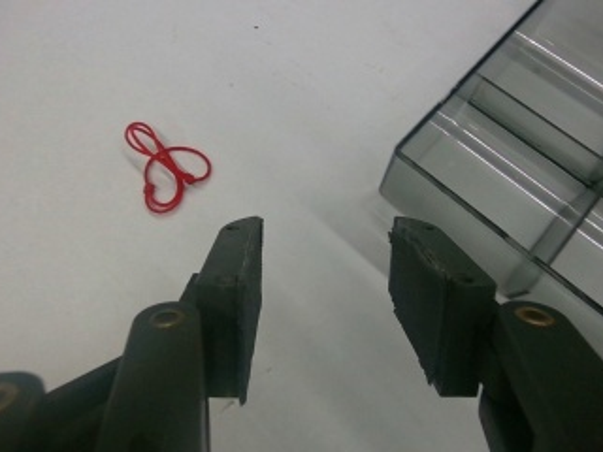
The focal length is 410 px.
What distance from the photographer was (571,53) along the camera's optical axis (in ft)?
0.634

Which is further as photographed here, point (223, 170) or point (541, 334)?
point (223, 170)

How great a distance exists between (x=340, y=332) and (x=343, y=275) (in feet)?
0.072

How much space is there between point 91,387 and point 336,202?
126mm

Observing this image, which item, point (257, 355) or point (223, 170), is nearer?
point (257, 355)

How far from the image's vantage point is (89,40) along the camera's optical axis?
0.654 feet

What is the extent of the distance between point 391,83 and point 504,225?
0.081 meters

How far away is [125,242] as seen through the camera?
0.165m

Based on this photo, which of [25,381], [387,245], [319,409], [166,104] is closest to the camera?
[25,381]

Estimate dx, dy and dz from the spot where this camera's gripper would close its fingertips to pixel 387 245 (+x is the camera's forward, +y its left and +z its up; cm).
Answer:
(5.4, -2.9, 0.0)

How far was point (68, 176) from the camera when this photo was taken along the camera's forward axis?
0.573 ft

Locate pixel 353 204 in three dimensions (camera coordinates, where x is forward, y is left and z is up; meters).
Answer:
(0.172, -0.022, 0.009)

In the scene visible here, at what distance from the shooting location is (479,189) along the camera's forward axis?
0.174m

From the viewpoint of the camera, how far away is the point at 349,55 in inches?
7.78

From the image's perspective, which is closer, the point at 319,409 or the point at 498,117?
the point at 319,409

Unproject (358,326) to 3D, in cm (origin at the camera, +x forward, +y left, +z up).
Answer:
(15.5, -2.2, -3.8)

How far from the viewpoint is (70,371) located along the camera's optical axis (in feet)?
0.485

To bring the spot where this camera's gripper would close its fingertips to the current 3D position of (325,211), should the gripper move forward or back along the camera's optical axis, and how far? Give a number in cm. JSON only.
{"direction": "forward", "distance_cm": 5.8}

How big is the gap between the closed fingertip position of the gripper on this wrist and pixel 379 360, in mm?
61

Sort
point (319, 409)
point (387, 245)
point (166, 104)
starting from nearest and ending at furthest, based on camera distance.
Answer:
point (319, 409), point (387, 245), point (166, 104)

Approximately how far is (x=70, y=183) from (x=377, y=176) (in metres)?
0.133

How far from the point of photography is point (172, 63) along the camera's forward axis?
0.640ft

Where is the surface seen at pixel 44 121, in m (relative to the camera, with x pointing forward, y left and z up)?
(0.184, 0.118, 0.048)

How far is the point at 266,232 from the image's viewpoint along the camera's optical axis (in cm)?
16.8

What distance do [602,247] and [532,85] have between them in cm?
7.9

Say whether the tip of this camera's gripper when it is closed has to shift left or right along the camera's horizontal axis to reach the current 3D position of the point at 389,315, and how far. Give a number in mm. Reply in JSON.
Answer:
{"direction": "right", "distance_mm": 27}

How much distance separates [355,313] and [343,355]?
16mm
